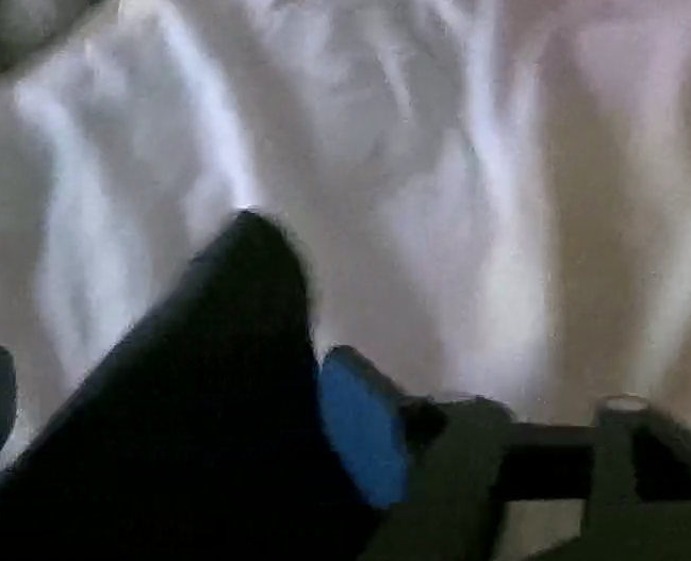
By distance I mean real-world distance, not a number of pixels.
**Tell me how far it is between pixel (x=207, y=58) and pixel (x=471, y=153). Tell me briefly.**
Between pixel (x=207, y=58) and pixel (x=471, y=153), the distance is 17.9 centimetres.

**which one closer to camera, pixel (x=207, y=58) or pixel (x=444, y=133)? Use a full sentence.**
Of pixel (x=207, y=58) and pixel (x=444, y=133), the camera is closer to pixel (x=444, y=133).

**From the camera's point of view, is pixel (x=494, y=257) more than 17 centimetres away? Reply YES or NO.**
YES

